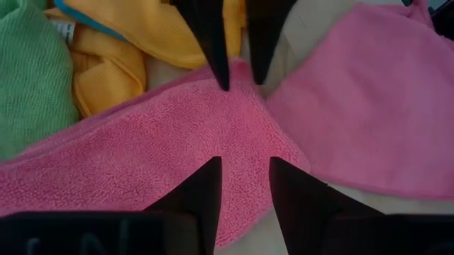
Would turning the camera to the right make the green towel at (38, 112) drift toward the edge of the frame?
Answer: yes
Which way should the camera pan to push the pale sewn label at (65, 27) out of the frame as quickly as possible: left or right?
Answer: right
